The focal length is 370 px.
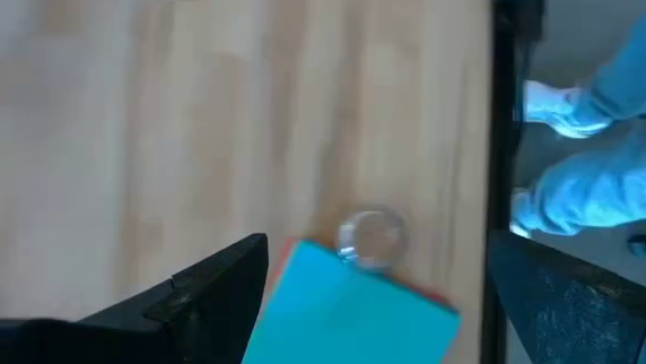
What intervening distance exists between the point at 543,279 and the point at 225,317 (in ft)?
0.227

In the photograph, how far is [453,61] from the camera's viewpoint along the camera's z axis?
27.5cm

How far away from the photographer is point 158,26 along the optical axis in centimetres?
28.4

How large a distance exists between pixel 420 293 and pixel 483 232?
2.62 inches

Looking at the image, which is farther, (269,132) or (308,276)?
(269,132)

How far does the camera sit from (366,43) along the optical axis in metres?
0.278

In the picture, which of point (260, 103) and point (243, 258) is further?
point (260, 103)

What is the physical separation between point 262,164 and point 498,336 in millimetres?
220

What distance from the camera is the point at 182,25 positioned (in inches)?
11.17

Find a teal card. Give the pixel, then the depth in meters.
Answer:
(355, 322), 0.256 meters

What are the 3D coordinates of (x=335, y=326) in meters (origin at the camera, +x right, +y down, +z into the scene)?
(0.009, 0.101, 0.256)

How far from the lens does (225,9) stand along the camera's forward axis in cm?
28.3

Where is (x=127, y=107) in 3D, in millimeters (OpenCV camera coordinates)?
(-149, -56, 283)

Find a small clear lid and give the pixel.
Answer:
[370,235]

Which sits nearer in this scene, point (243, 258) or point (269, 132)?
point (243, 258)

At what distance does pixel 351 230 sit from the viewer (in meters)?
0.273

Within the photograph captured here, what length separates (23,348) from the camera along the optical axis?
3.7 centimetres

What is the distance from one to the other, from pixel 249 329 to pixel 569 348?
0.072m

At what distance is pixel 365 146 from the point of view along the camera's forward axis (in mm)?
276
